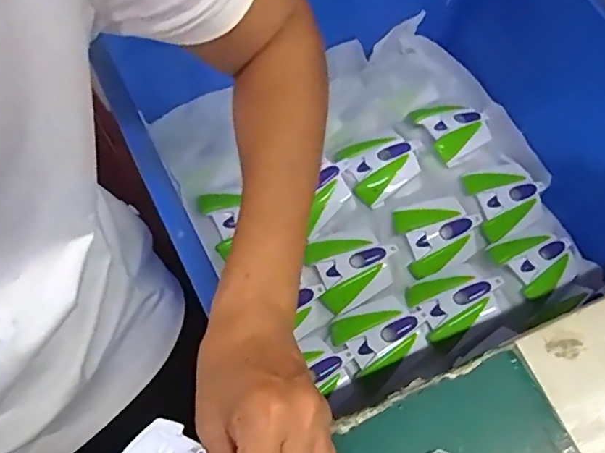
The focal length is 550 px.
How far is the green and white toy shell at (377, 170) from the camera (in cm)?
69.9
